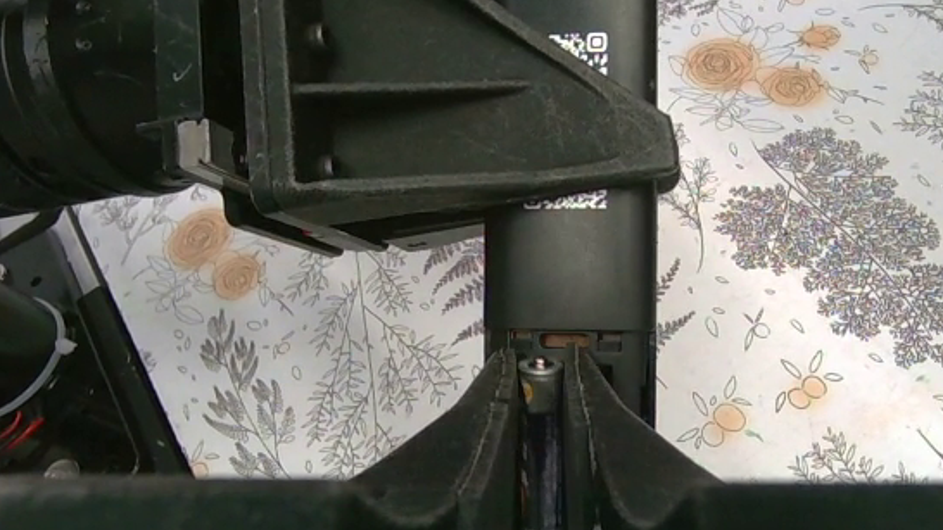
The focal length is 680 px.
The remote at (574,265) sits 24 mm from the gripper's fingertips.
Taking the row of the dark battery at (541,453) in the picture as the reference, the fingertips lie above it.
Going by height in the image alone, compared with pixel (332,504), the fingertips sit higher.
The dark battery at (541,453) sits 21 mm from the gripper's fingertips.
